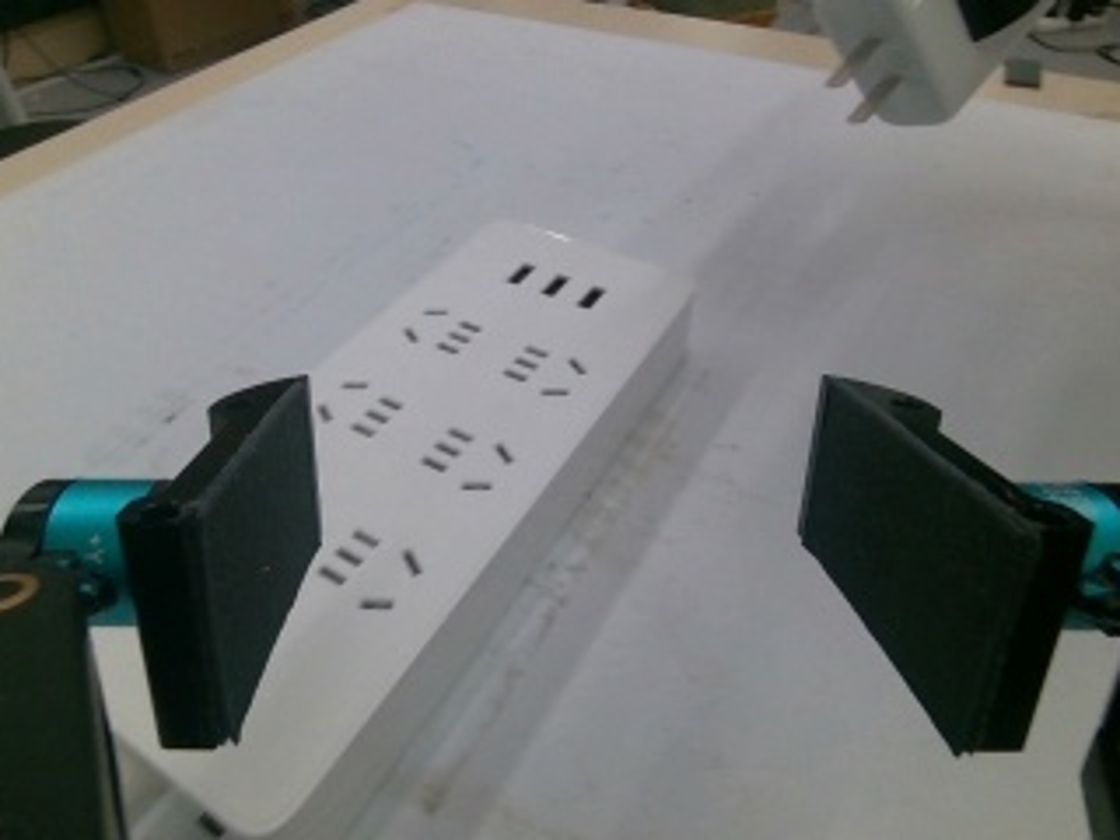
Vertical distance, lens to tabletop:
18.5 centimetres
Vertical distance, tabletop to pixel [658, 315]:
2.9 centimetres
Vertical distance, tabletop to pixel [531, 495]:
3.0 centimetres
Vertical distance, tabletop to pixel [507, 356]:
3.0 centimetres
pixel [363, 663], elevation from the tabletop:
2.9 centimetres
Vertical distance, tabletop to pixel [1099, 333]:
0.0 centimetres
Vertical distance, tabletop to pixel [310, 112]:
0.0 centimetres
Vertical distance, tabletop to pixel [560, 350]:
3.0 centimetres
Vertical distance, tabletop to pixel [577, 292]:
3.0 centimetres
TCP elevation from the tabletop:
10.0 centimetres
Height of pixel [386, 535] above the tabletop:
3.0 centimetres
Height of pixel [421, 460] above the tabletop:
3.0 centimetres
